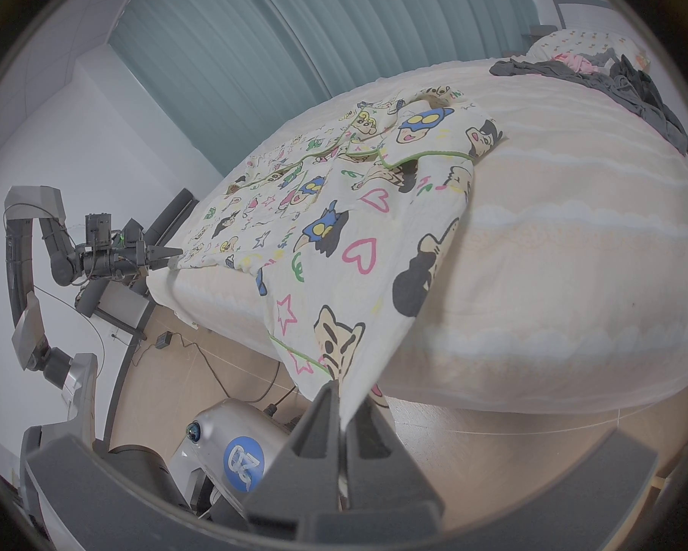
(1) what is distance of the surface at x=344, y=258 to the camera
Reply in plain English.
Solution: It's about 118 mm away.
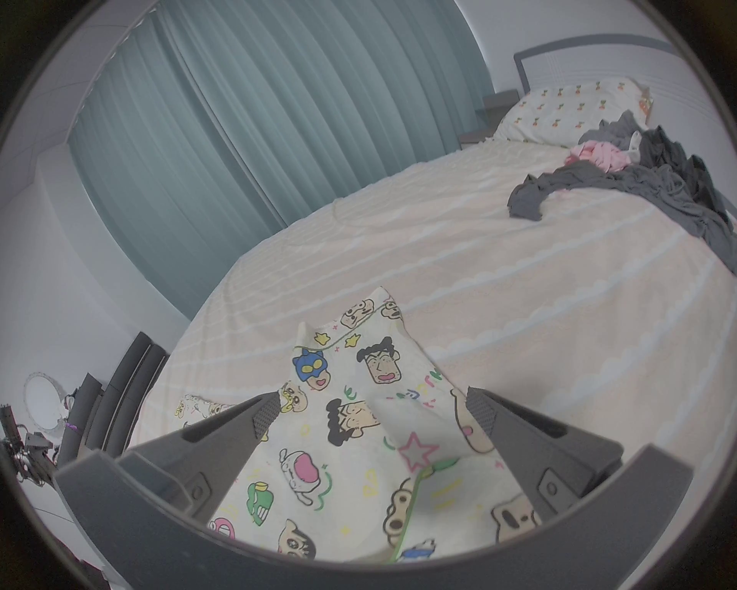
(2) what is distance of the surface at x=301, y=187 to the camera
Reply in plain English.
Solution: It's about 1146 mm away.
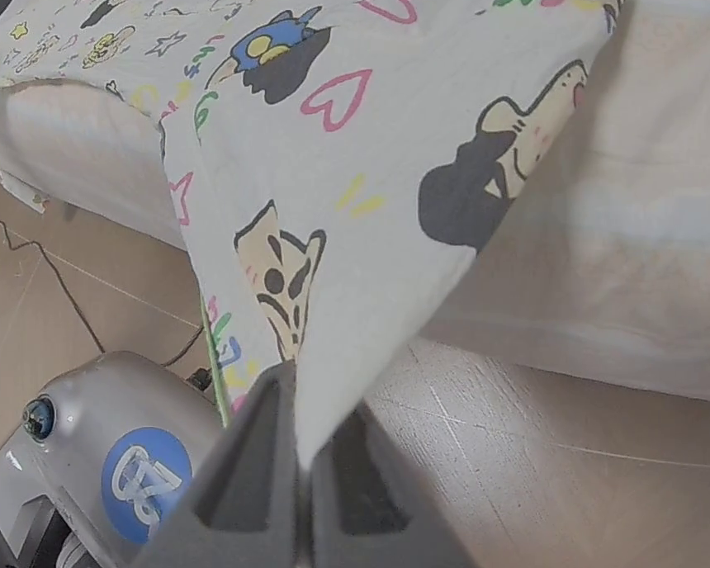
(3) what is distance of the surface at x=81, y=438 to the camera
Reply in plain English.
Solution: It's about 348 mm away.
